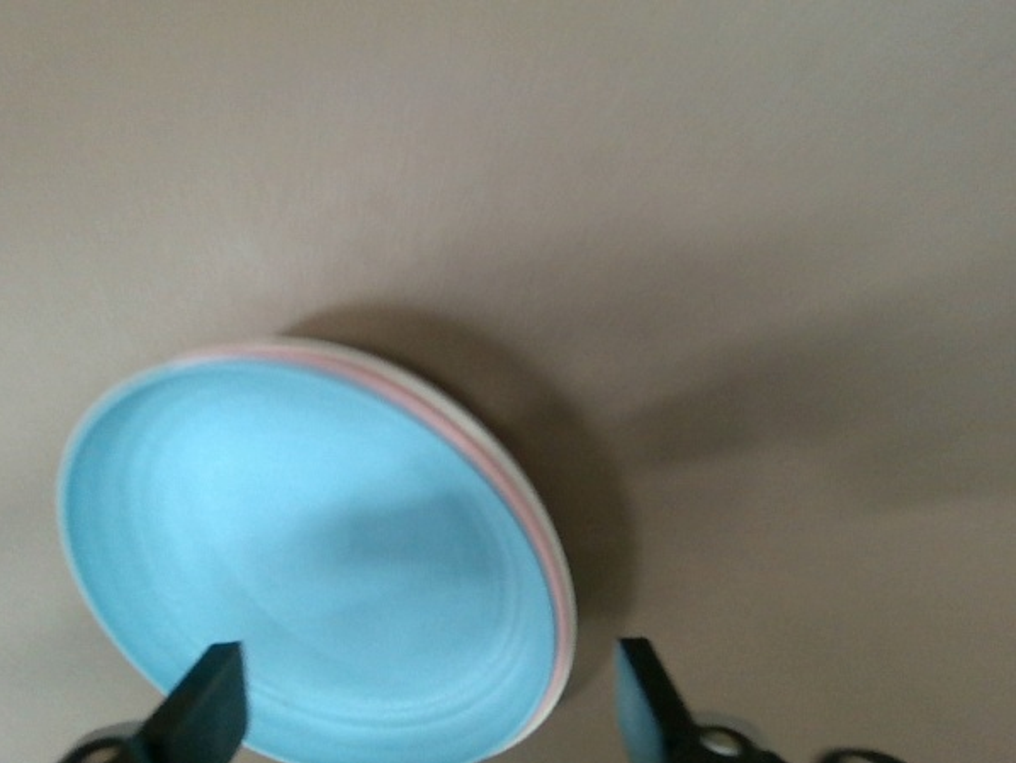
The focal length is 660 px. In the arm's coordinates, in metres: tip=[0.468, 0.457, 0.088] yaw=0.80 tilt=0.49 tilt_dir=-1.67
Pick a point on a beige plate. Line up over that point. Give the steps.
Beige plate: pixel (547, 554)
Going straight down, the gripper lands at: (513, 523)
Offset right in the image ≈ 0.013 m
Offset up in the image ≈ -0.004 m
Image right, in the arm's axes = (cos(yaw), sin(yaw)) = (cos(0.80), sin(0.80)) = (0.697, 0.717)
Image up, in the arm's axes = (-sin(yaw), cos(yaw)) = (-0.717, 0.697)
Move = offset right × image right + offset up × image up = 0.013 × (0.697, 0.717) + (-0.004) × (-0.717, 0.697) = (0.012, 0.007) m
Target = tip + move = (0.468, 0.457) + (0.012, 0.007) = (0.480, 0.464) m
Distance to move = √(0.012² + 0.007²) = 0.014 m
Already lined up (within 0.02 m)? 0.014 < 0.02, so yes
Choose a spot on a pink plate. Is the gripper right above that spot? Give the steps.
Pink plate: pixel (527, 510)
Going straight down, the gripper lands at: (513, 523)
Offset right in the image ≈ 0.007 m
Offset up in the image ≈ 0.011 m
Image right, in the arm's axes = (cos(yaw), sin(yaw)) = (cos(0.80), sin(0.80)) = (0.697, 0.717)
Image up, in the arm's axes = (-sin(yaw), cos(yaw)) = (-0.717, 0.697)
Move = offset right × image right + offset up × image up = 0.007 × (0.697, 0.717) + 0.011 × (-0.717, 0.697) = (-0.003, 0.013) m
Target = tip + move = (0.468, 0.457) + (-0.003, 0.013) = (0.465, 0.470) m
Distance to move = √((-0.003)² + 0.013²) = 0.013 m
Lined up (within 0.02 m)? 0.013 < 0.02, so yes
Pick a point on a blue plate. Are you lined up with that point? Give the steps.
Blue plate: pixel (311, 561)
Going straight down, the gripper lands at: (513, 523)
Offset right in the image ≈ -0.085 m
Offset up in the image ≈ -0.039 m
Image right, in the arm's axes = (cos(yaw), sin(yaw)) = (cos(0.80), sin(0.80)) = (0.697, 0.717)
Image up, in the arm's axes = (-sin(yaw), cos(yaw)) = (-0.717, 0.697)
Move = offset right × image right + offset up × image up = -0.085 × (0.697, 0.717) + (-0.039) × (-0.717, 0.697) = (-0.031, -0.088) m
Target = tip + move = (0.468, 0.457) + (-0.031, -0.088) = (0.437, 0.369) m
Distance to move = √((-0.031)² + (-0.088)²) = 0.093 m
Lined up (within 0.02 m)? 0.093 ≥ 0.02, so no
